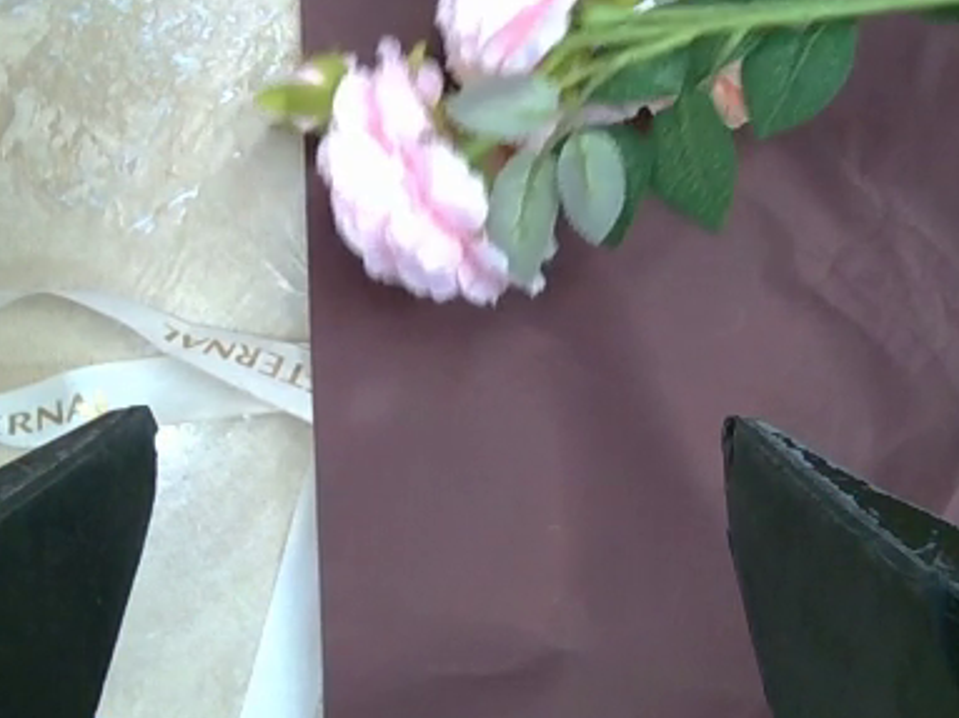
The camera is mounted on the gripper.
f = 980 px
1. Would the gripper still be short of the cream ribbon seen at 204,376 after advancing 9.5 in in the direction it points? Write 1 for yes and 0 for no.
0
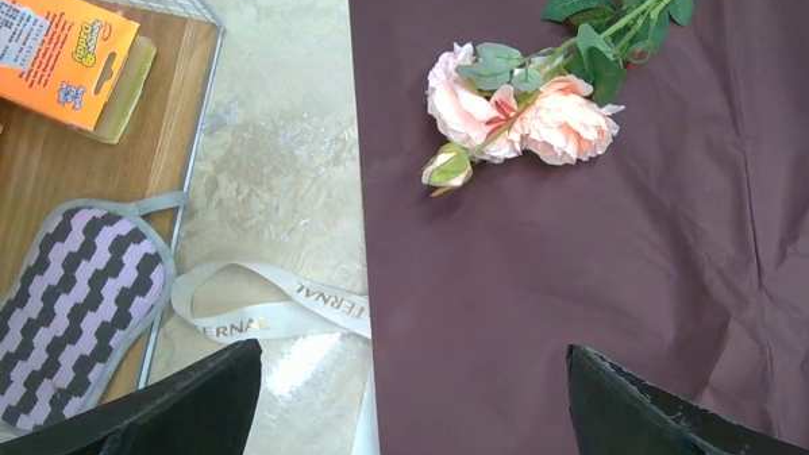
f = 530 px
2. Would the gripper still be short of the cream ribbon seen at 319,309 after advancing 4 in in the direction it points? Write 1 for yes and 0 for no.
1
